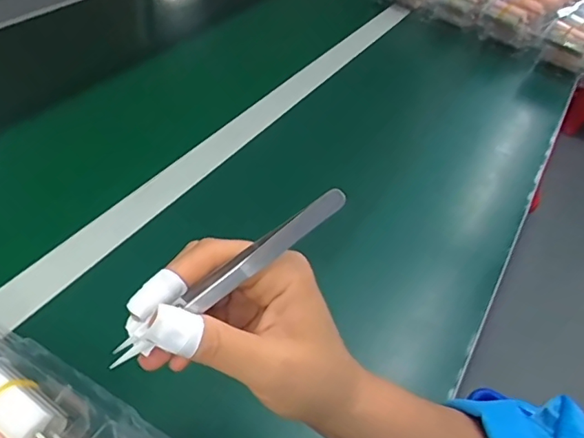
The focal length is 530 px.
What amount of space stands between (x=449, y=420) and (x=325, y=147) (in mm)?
995

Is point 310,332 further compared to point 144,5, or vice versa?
point 144,5

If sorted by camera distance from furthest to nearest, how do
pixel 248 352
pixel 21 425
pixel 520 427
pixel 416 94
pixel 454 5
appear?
pixel 416 94
pixel 454 5
pixel 520 427
pixel 21 425
pixel 248 352

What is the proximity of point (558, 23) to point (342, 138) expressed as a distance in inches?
19.38

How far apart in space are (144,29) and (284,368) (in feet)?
5.048

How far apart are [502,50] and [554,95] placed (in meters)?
0.119

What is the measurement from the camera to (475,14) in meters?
0.903

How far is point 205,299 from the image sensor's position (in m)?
0.240

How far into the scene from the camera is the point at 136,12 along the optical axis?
1522 millimetres

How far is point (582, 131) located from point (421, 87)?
3.753ft

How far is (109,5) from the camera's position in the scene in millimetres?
1594

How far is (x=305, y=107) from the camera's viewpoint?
3.788ft

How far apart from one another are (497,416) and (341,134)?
0.932 metres

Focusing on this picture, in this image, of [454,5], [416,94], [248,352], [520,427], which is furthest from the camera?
[416,94]

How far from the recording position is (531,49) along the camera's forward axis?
873 millimetres

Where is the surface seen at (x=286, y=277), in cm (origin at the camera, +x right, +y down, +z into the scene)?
(-0.3, 2.7, 24.6)

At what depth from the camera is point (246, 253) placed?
244mm

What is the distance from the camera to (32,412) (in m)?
0.277

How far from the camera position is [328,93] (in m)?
1.107

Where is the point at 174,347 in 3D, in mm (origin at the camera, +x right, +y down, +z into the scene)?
(-49, 54, 222)

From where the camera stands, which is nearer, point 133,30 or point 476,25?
point 476,25

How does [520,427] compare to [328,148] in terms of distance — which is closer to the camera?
[520,427]

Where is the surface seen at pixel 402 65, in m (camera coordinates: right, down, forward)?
(0.205, -0.286, 0.989)
